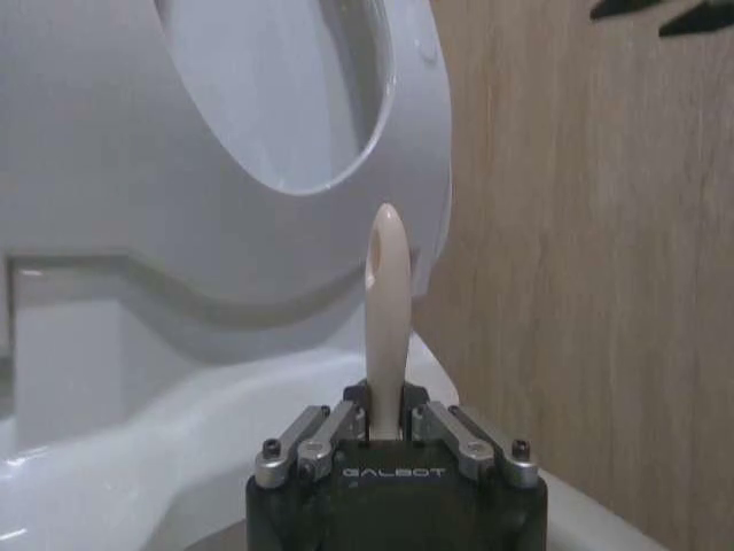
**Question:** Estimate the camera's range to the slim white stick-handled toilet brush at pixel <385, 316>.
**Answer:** 6.7 inches

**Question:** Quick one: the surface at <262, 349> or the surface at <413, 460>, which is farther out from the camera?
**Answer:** the surface at <262, 349>

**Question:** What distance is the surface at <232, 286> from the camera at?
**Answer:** 11.2 inches

